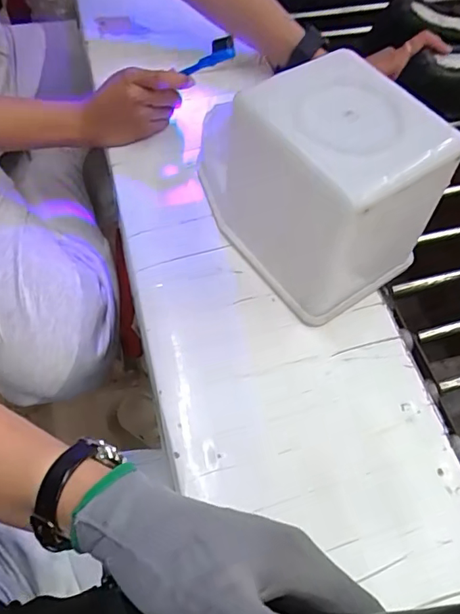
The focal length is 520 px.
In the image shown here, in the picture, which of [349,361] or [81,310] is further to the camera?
[81,310]

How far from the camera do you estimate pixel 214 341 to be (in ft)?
1.565

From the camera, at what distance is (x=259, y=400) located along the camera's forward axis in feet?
1.466

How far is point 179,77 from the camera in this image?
55.7 cm

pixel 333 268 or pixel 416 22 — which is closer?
pixel 333 268

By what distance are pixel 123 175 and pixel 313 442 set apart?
350mm

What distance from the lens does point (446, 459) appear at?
16.88 inches

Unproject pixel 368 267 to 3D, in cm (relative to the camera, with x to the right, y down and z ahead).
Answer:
(12.7, -3.6, 47.2)

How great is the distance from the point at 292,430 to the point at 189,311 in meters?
0.146

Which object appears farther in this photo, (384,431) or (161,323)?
(161,323)

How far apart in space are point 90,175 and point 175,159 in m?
0.388

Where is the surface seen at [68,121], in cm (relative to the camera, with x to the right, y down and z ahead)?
(-17.2, -19.8, 56.1)

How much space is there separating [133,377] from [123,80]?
843mm

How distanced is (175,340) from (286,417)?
0.398 ft

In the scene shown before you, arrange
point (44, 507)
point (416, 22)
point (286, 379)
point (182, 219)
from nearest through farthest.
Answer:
point (44, 507) → point (286, 379) → point (182, 219) → point (416, 22)

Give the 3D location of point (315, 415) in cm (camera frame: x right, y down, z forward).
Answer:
(7.3, 9.3, 44.3)

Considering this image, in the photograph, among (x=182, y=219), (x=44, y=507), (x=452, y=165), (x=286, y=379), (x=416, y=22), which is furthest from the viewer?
(x=416, y=22)

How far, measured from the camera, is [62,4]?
1.106 meters

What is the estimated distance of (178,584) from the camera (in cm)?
20.3

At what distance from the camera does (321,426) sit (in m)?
0.439

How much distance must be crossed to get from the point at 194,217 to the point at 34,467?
0.350m

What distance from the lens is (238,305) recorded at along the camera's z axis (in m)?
0.500

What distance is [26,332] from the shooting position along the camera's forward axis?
543 mm
